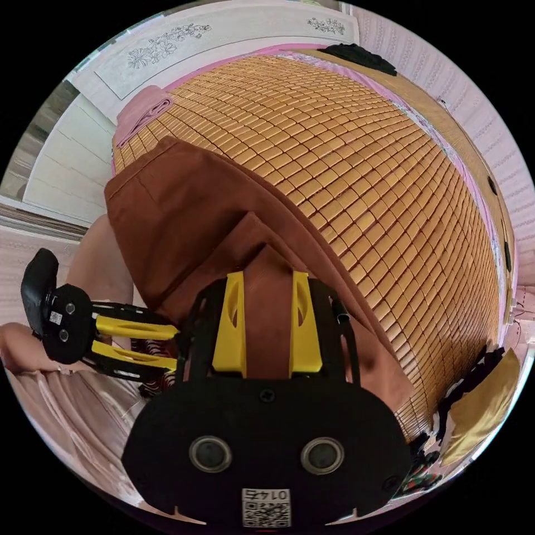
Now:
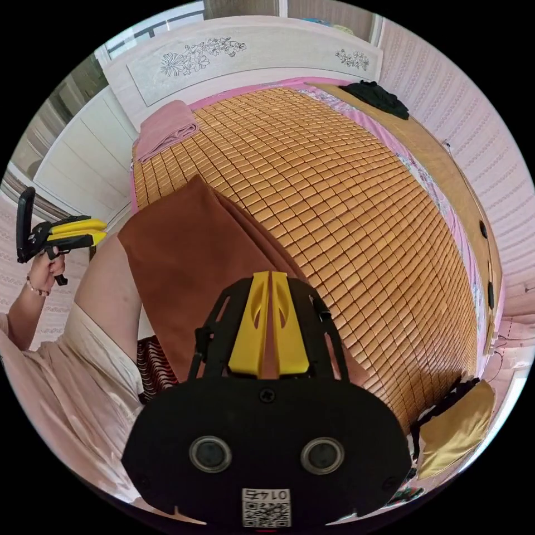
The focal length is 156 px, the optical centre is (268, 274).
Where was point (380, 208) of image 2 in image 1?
[383, 143]
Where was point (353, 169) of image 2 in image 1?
[344, 108]
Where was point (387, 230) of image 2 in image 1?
[396, 166]
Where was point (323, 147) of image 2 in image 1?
[306, 92]
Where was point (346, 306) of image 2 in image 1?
[362, 253]
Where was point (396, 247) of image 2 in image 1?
[410, 184]
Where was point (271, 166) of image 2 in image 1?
[250, 114]
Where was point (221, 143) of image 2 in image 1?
[196, 107]
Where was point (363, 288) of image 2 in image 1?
[380, 229]
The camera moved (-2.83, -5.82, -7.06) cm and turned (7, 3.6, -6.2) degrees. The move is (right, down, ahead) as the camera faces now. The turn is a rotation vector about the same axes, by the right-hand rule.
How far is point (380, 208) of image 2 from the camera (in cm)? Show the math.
In image 1: (383, 143)
Lens distortion: too large to triangulate
Depth ≈ 34.6 cm
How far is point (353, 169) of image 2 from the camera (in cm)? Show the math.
In image 1: (344, 108)
Lens distortion: too large to triangulate
Depth ≈ 36.6 cm
